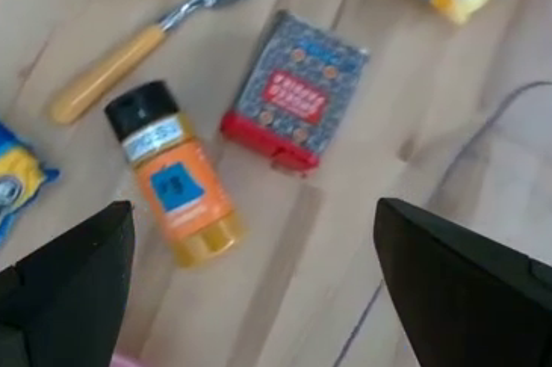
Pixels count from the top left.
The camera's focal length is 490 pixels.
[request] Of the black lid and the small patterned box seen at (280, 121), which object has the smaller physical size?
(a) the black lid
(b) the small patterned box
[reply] (a)
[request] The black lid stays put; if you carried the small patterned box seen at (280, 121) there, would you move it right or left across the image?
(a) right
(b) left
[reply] (b)
